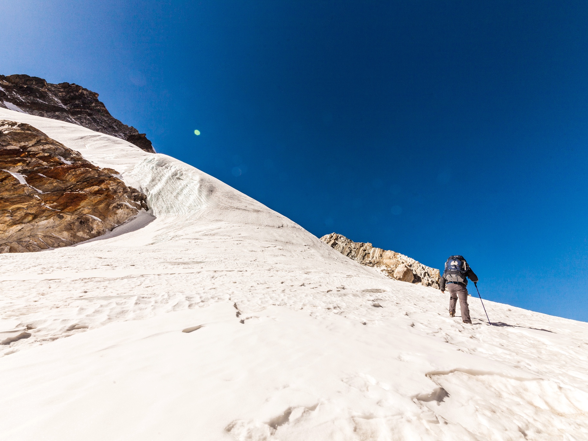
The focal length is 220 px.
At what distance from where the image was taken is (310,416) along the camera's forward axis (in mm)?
1926

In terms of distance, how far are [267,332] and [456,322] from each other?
17.6 feet

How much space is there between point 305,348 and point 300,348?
0.07 m

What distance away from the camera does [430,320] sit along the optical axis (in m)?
5.98

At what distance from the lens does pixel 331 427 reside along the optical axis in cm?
184

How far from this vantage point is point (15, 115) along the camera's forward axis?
103 feet

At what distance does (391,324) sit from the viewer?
5121 millimetres

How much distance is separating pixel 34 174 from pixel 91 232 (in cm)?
617

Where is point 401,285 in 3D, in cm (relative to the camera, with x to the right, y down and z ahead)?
(593, 361, 1229)

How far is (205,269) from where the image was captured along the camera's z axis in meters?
9.68

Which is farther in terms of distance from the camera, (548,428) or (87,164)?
(87,164)

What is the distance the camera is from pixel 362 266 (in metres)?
20.3

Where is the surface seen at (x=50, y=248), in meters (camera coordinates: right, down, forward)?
(-17.67, 2.09, 16.10)

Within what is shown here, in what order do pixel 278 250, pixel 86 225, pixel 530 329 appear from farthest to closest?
1. pixel 86 225
2. pixel 278 250
3. pixel 530 329

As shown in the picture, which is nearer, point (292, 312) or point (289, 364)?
point (289, 364)

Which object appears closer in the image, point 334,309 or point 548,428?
point 548,428

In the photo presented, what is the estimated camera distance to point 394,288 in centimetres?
1015

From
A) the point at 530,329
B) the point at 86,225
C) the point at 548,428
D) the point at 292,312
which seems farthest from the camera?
the point at 86,225

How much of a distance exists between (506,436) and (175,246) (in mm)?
14754

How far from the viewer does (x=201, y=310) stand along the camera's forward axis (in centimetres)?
470

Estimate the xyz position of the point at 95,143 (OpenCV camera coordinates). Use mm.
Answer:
(-29153, -11259, 32715)

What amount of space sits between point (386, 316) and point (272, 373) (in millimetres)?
4295

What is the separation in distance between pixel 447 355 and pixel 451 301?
13.1 ft
